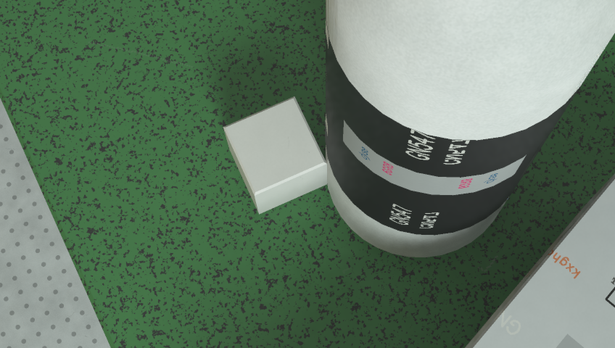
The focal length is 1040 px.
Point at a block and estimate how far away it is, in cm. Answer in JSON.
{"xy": [276, 154], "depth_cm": 40.1}
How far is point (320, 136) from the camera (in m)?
0.435
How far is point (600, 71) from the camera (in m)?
0.441
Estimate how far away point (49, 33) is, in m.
0.450
